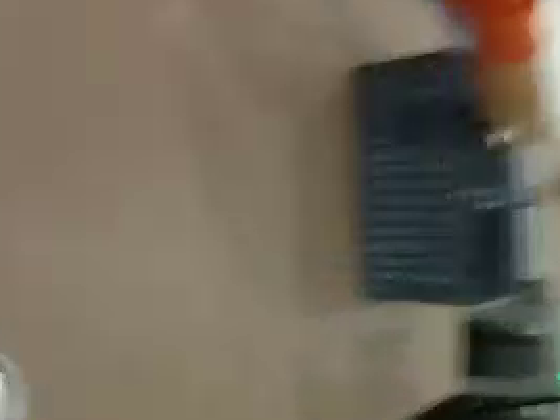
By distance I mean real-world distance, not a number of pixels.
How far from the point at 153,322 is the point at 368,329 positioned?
0.378 meters

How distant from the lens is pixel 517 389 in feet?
8.806

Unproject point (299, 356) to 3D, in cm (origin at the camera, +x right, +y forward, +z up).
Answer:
(2.1, 75.5, -14.7)

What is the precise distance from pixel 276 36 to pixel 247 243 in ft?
0.723

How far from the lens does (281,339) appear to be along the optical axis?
0.727m

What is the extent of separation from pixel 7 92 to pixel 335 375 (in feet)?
1.609

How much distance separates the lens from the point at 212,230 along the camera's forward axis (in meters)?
0.650

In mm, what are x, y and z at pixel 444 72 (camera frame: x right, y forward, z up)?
(188, 853, 163)

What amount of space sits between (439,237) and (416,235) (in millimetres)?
28

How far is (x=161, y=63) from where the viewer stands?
0.608 metres

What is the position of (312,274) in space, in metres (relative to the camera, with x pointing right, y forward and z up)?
(0.034, 0.785, -0.067)

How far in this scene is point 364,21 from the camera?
3.079 feet

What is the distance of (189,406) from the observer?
607 millimetres

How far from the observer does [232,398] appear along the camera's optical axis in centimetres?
65.6

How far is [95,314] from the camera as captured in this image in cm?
52.7

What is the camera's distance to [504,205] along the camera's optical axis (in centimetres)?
102.2
